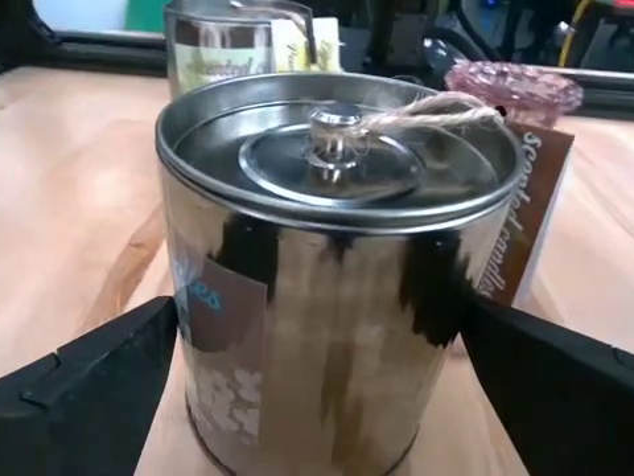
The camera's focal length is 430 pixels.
Locate the silvery tin with one point. (338, 266)
